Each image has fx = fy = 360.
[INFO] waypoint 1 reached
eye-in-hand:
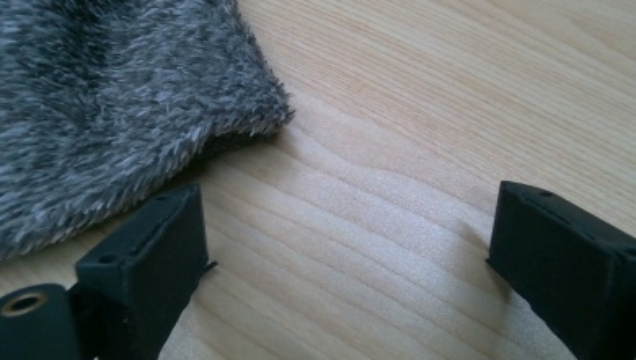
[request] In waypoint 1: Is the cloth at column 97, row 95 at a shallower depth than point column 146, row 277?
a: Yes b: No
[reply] b
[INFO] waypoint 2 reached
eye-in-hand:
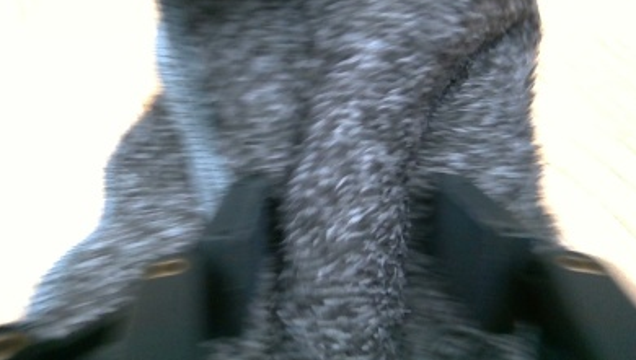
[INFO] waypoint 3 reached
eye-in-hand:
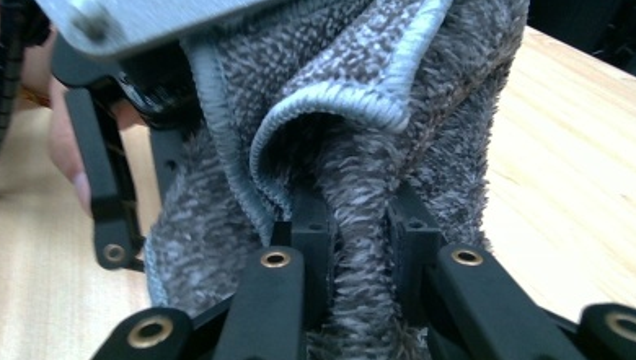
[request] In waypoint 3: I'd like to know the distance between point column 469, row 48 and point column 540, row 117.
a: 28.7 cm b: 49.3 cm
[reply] a
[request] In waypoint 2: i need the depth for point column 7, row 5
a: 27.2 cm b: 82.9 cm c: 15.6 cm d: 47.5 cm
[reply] c
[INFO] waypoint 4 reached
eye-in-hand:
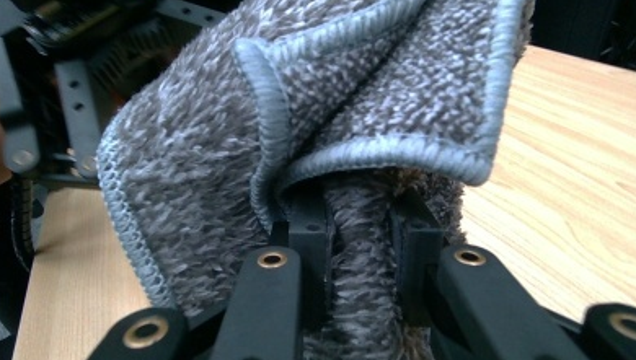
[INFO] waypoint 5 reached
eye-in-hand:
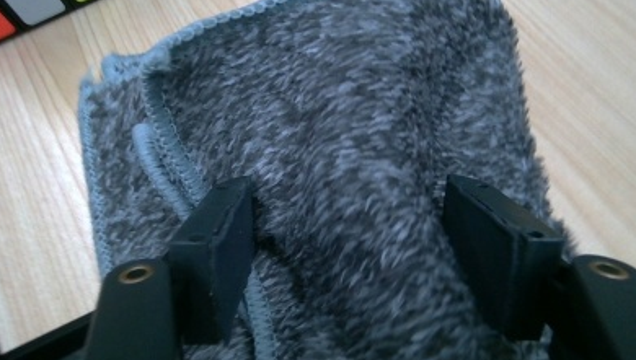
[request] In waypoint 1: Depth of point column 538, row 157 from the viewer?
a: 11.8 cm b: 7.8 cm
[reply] a
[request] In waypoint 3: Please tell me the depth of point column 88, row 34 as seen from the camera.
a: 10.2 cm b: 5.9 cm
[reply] b
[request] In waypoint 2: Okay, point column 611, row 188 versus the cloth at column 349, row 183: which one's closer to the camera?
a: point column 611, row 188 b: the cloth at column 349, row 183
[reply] b
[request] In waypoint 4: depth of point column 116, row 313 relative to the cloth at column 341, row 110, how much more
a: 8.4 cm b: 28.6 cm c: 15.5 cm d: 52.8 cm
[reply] c
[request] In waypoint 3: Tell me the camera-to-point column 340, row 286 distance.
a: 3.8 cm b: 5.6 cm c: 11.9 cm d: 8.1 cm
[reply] d
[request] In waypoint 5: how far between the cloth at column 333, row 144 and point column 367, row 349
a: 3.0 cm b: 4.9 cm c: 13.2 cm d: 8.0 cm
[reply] b
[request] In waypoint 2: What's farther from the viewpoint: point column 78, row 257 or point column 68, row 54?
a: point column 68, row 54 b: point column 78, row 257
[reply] a
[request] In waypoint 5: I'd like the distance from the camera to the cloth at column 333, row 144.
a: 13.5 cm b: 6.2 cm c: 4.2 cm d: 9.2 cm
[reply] d
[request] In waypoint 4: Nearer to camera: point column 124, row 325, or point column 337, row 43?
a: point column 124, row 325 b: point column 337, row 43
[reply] a
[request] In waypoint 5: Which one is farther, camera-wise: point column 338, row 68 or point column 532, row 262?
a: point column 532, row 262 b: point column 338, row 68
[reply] b
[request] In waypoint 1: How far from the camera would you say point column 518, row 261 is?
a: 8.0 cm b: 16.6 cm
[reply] a
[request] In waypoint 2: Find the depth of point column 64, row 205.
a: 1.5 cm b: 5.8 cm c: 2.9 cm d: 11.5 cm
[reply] d
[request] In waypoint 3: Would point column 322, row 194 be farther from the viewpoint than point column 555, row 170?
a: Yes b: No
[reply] b
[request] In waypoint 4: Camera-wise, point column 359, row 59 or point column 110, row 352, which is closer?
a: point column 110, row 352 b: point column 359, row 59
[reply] a
